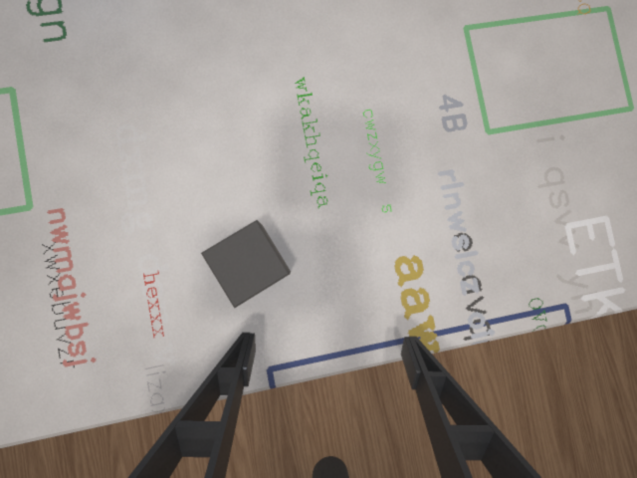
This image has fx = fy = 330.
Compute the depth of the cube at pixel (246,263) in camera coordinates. Approx. 126 mm
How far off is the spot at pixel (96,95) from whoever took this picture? Approx. 149 mm
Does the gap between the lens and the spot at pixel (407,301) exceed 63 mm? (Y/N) Y
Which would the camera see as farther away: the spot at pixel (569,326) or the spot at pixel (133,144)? The spot at pixel (569,326)
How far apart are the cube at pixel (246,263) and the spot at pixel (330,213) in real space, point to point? Approx. 49 mm
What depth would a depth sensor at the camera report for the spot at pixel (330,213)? Approx. 154 mm
